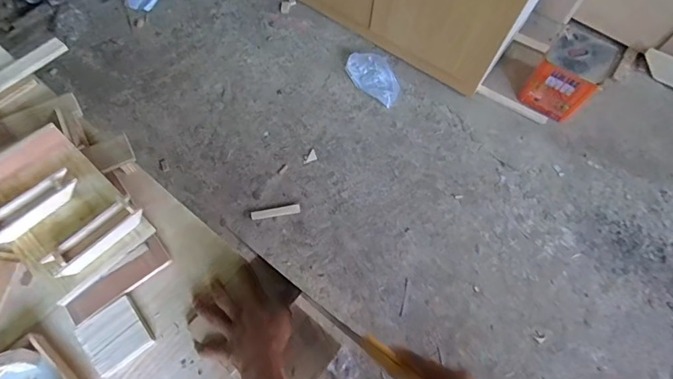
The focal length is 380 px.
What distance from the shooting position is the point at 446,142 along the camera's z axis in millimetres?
1650

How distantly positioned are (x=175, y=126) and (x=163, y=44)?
0.491m

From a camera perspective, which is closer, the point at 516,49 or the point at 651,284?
the point at 651,284

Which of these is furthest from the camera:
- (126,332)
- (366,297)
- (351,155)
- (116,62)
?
(116,62)

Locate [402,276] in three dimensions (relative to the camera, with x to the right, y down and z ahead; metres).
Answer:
(0.247, 0.326, 1.414)

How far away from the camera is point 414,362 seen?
0.453 m

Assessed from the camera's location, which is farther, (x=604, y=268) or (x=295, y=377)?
(x=604, y=268)

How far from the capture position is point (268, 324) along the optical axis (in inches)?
19.35

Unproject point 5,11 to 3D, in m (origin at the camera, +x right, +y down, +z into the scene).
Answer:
(-1.651, -0.888, 1.897)

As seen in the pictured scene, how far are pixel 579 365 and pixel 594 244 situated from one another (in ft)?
1.547

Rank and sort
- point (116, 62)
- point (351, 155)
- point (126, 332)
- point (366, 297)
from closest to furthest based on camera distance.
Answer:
point (126, 332) < point (366, 297) < point (351, 155) < point (116, 62)

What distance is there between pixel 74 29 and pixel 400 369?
216.1cm

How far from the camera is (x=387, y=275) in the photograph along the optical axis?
4.621 feet

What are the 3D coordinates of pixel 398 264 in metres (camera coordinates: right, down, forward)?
(0.235, 0.284, 1.431)

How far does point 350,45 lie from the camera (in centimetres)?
188.0

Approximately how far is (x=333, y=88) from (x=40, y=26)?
55.96 inches

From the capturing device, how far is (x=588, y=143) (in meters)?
1.695

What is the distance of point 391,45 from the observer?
5.775ft

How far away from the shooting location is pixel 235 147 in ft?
5.360

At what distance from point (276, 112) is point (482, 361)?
4.158ft

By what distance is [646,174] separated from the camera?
1.646 meters

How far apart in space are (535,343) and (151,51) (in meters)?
2.061

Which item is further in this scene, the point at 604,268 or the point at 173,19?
the point at 173,19
